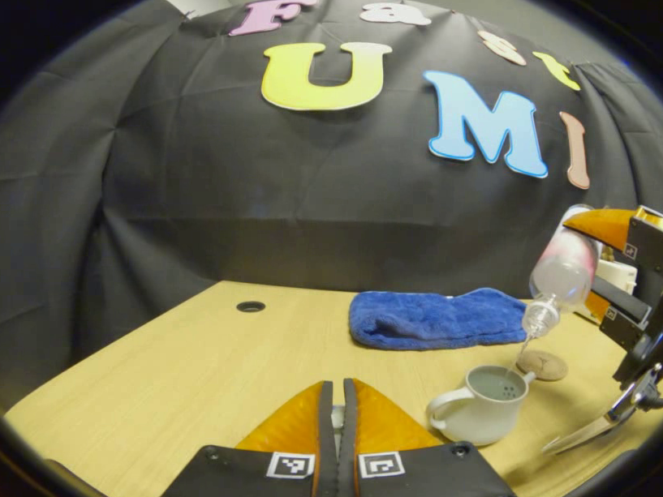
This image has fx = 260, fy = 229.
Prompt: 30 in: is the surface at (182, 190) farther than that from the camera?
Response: No

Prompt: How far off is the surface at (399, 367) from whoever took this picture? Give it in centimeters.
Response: It's about 30 cm away.

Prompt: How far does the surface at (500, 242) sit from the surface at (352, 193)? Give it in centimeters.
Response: Close to 42 cm.

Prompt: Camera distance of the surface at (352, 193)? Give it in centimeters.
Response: 59 cm, roughly.

